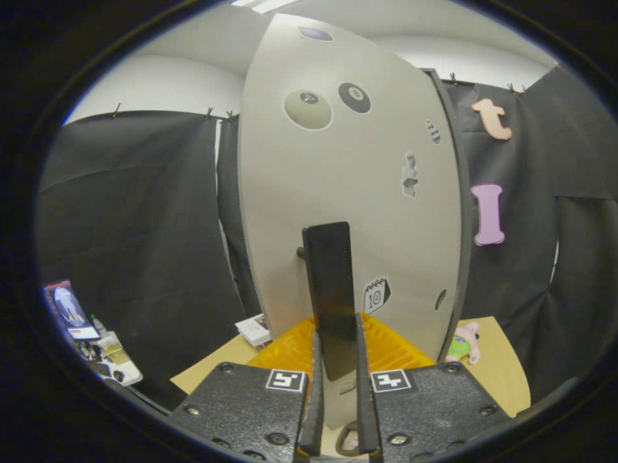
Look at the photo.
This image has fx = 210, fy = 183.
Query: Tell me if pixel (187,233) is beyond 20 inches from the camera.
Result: Yes.
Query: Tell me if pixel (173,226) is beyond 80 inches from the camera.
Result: No.
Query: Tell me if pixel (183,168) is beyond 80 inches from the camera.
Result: No.
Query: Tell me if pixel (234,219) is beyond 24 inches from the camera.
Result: Yes.
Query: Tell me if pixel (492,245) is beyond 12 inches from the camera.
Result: Yes.
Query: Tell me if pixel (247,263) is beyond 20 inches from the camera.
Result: Yes.
